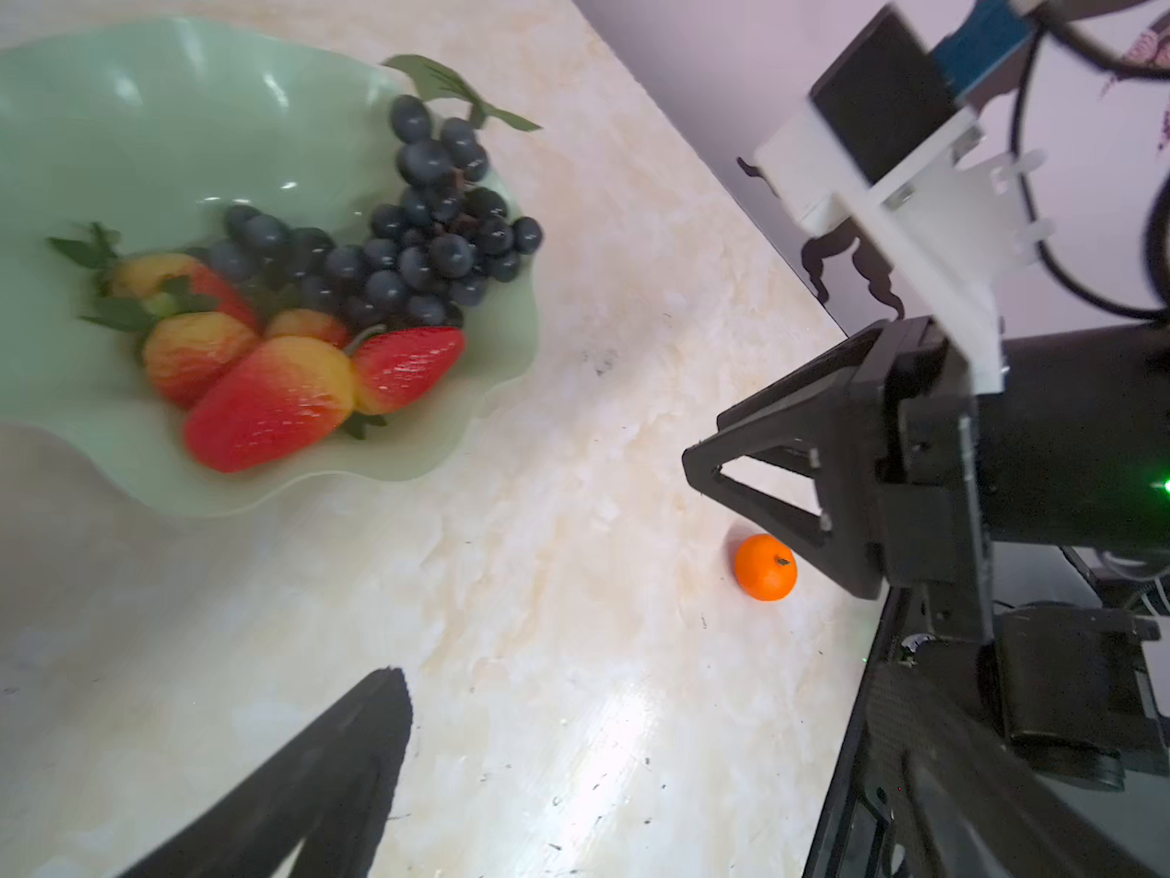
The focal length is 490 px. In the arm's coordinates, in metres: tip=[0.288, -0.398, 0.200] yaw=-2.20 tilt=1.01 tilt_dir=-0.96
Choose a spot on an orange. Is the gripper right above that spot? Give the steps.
Orange: at (767, 571)
Going straight down, the gripper lands at: (455, 692)
Offset right in the picture ≈ 0.187 m
Offset up in the picture ≈ 0.064 m
Picture right, in the arm's axes = (cos(yaw), sin(yaw)) = (cos(-2.20), sin(-2.20)) = (-0.589, -0.808)
Picture up, in the arm's axes = (-sin(yaw), cos(yaw)) = (0.808, -0.589)
Move = offset right · picture right + offset up · picture up = 0.187 · (-0.589, -0.808) + 0.064 · (0.808, -0.589) = (-0.058, -0.189) m
New position = tip + move = (0.288, -0.398) + (-0.058, -0.189) = (0.230, -0.587) m
Length of the move = √((-0.058)² + (-0.189)²) = 0.198 m
Lined up (within 0.02 m)? 0.198 ≥ 0.02, so no
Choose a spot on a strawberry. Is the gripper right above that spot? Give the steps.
Strawberry: at (401, 361)
Going straight down, the gripper lands at: (455, 692)
Offset right in the picture ≈ -0.054 m
Offset up in the picture ≈ 0.128 m
Picture right, in the arm's axes = (cos(yaw), sin(yaw)) = (cos(-2.20), sin(-2.20)) = (-0.589, -0.808)
Picture up, in the arm's axes = (-sin(yaw), cos(yaw)) = (0.808, -0.589)
Move = offset right · picture right + offset up · picture up = -0.054 · (-0.589, -0.808) + 0.128 · (0.808, -0.589) = (0.135, -0.032) m
New position = tip + move = (0.288, -0.398) + (0.135, -0.032) = (0.423, -0.430) m
Length of the move = √(0.135² + (-0.032)²) = 0.139 m
Lined up (within 0.02 m)? 0.139 ≥ 0.02, so no
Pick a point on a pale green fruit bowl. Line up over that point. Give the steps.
Pale green fruit bowl: at (128, 126)
Going straight down, the gripper lands at: (455, 692)
Offset right in the picture ≈ -0.181 m
Offset up in the picture ≈ 0.212 m
Picture right, in the arm's axes = (cos(yaw), sin(yaw)) = (cos(-2.20), sin(-2.20)) = (-0.589, -0.808)
Picture up, in the arm's axes = (-sin(yaw), cos(yaw)) = (0.808, -0.589)
Move = offset right · picture right + offset up · picture up = -0.181 · (-0.589, -0.808) + 0.212 · (0.808, -0.589) = (0.278, 0.021) m
New position = tip + move = (0.288, -0.398) + (0.278, 0.021) = (0.566, -0.377) m
Length of the move = √(0.278² + 0.021²) = 0.279 m
Already lined up (within 0.02 m)? 0.279 ≥ 0.02, so no
